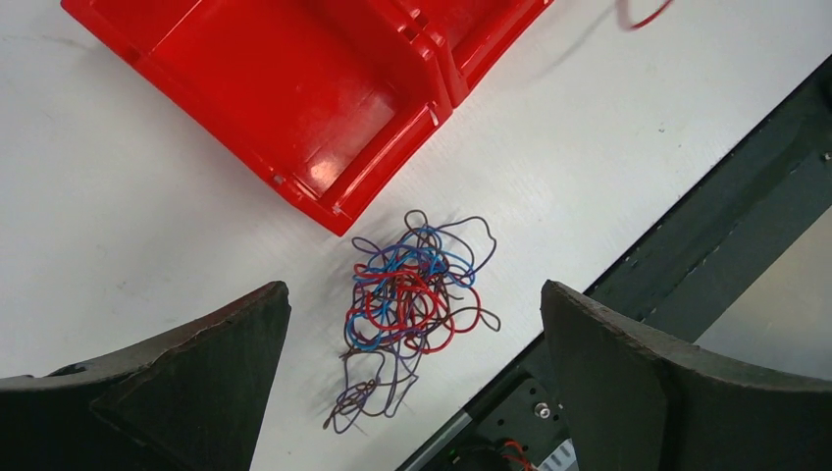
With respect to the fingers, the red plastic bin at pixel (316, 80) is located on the left.
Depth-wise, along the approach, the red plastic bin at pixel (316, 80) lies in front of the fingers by 19.8cm.
